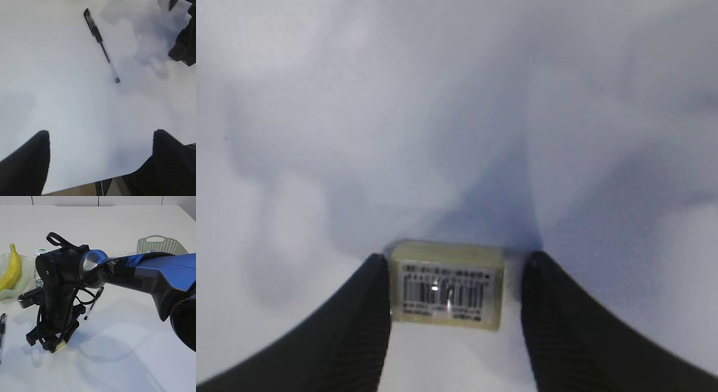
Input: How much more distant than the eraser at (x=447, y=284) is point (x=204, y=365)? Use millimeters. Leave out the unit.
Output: 37
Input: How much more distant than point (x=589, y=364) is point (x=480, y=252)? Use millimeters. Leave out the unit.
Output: 48
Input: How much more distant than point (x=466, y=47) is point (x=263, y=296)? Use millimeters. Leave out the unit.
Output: 31
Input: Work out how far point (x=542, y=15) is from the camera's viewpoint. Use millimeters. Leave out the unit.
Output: 101
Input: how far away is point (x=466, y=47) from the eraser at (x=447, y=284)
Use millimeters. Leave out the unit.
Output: 64
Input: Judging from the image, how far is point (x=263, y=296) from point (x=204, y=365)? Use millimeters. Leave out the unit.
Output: 42
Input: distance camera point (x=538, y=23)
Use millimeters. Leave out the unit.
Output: 102
